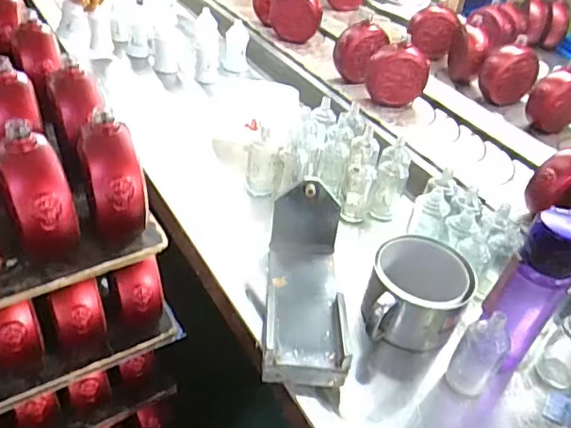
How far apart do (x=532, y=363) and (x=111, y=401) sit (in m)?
0.619

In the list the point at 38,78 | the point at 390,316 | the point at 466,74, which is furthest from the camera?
the point at 466,74

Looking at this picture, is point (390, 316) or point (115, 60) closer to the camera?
point (390, 316)

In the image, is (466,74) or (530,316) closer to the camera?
(530,316)

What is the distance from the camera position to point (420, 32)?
4.916ft

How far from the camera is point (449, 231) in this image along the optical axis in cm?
83.6

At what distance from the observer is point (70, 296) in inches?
26.27

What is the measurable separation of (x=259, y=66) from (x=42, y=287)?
3.054 feet

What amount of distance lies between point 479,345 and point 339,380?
0.568ft

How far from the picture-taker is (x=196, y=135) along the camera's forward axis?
114.1cm

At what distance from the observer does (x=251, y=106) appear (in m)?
1.145

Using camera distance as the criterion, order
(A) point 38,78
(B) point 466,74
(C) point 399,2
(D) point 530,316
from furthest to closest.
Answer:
(C) point 399,2 > (B) point 466,74 > (A) point 38,78 > (D) point 530,316

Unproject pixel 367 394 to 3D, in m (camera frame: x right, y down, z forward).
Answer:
(0.101, 0.224, 0.666)

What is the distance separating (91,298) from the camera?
2.213 ft

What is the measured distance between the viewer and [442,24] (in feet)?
4.742

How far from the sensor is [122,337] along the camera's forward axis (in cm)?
73.7

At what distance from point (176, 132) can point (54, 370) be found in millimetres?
592

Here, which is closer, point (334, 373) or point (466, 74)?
point (334, 373)

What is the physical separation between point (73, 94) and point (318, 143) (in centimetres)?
42.4

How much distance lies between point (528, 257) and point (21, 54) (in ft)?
2.464

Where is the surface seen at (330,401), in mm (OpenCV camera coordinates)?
(54, 227, 651)

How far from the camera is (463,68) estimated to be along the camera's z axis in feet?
4.588

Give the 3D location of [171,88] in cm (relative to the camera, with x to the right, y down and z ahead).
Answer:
(-27.0, -29.9, 127.5)
